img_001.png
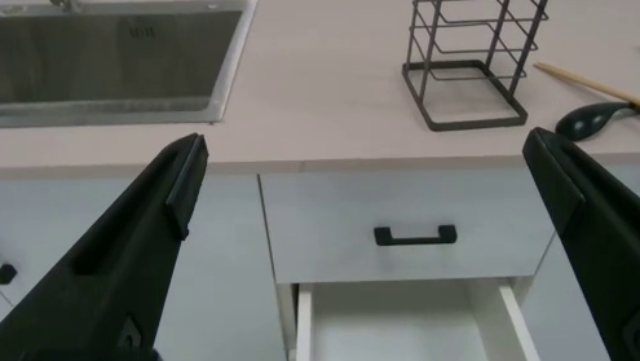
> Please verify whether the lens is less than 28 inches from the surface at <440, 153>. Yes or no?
yes
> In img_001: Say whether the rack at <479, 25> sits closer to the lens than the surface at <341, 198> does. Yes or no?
no
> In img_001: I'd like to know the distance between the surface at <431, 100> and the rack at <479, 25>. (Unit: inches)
Somewhere around 12.0 inches.
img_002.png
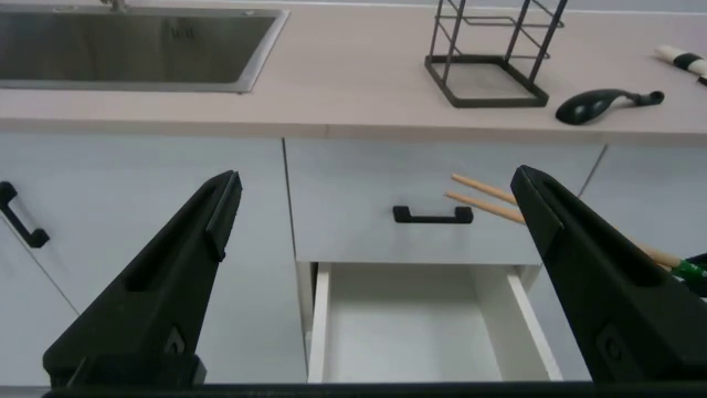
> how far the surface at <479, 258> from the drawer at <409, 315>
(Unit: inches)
7.7 inches
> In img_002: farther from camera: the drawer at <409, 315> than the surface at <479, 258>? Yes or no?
yes
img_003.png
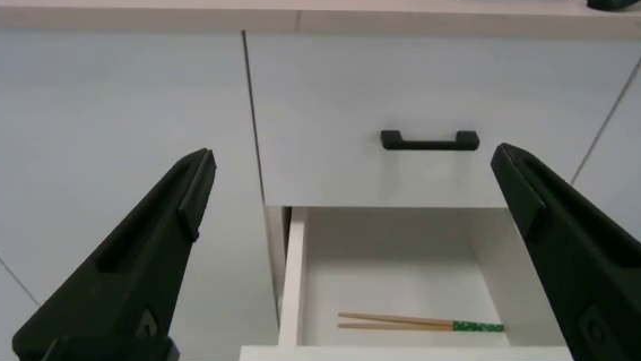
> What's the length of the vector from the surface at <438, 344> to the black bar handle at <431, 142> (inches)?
They're about 11.5 inches apart.
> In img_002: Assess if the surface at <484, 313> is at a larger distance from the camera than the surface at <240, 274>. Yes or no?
yes
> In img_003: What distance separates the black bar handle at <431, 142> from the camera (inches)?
Approximately 15.0 inches.
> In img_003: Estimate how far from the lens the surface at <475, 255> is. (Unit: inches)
Maybe 24.0 inches.
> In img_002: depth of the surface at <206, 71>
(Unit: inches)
It's about 29.9 inches away.
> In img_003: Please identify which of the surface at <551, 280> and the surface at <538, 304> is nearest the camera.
Looks like the surface at <551, 280>.
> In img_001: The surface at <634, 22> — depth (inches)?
Looks like 29.4 inches.
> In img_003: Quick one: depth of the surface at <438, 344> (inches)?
19.6 inches from the camera.
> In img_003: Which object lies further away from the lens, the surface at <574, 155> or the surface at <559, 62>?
It would be the surface at <574, 155>.
